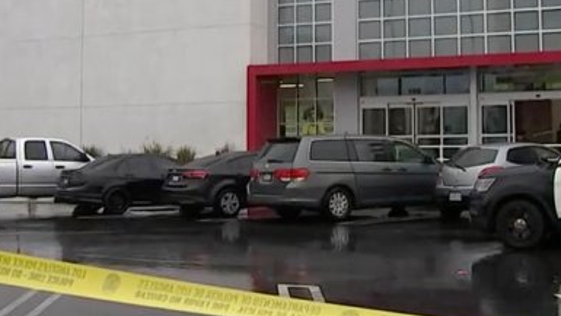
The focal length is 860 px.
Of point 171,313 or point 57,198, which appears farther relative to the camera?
point 57,198

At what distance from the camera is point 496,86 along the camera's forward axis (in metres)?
23.8

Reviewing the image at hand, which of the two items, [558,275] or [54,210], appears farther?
[54,210]

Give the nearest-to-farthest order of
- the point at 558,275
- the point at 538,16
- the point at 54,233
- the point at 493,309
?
the point at 493,309 → the point at 558,275 → the point at 54,233 → the point at 538,16

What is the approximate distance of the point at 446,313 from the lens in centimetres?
785

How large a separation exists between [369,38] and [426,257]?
14.7 metres

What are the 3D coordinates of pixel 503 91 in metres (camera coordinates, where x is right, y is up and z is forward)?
(6.26, 1.88, 23.76)

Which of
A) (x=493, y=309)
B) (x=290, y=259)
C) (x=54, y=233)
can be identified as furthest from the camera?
(x=54, y=233)

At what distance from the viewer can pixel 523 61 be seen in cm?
2226

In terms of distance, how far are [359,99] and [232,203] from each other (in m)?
8.66

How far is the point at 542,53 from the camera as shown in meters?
22.1

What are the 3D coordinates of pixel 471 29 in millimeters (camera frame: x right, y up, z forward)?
(5401, 3621, 23871)

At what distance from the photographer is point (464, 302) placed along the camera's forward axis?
836cm

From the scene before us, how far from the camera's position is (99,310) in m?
8.33

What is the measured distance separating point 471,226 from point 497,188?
129 inches

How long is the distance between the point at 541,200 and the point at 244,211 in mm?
8750

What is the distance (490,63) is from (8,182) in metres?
12.4

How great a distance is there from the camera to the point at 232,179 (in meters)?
17.8

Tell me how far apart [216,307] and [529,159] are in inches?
409

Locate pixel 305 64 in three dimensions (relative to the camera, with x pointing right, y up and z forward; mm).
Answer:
(723, 2693, 24681)

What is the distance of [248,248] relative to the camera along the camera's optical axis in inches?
502

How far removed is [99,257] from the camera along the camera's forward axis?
1197 cm
